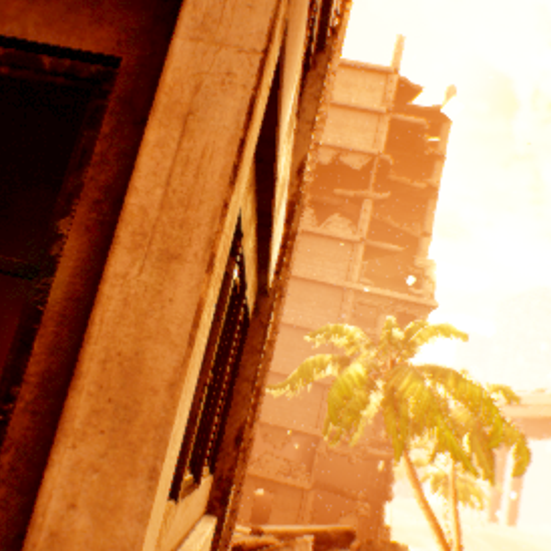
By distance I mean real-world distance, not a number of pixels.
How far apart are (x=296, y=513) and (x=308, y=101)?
113ft

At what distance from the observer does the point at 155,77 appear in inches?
86.0

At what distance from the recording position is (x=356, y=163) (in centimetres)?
4359

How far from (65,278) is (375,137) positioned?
4375cm

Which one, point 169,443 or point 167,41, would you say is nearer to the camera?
point 169,443

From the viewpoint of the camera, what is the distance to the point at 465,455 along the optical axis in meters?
21.6

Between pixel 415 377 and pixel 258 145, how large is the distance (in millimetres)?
20956

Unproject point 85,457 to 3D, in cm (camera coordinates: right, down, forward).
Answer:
(-54, 51, 174)

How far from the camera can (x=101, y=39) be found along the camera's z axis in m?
2.22

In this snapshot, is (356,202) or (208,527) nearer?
(208,527)

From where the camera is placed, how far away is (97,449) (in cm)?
175

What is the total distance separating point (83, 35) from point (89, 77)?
145mm

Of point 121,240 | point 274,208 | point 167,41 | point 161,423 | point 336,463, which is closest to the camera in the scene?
point 161,423

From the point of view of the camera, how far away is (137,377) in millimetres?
1804

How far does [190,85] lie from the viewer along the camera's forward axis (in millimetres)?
2038

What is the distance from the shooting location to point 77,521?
1.70 m

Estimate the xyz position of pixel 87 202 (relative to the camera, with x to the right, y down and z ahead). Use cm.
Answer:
(-63, -24, 206)

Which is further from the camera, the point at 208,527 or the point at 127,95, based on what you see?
the point at 208,527

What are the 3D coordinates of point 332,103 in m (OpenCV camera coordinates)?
(3.61, -11.67, 44.33)

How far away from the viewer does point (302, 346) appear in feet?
133

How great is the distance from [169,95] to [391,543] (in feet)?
56.2

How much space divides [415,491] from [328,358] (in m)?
5.83

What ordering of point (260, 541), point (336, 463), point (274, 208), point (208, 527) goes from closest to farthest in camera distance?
point (274, 208) < point (208, 527) < point (260, 541) < point (336, 463)
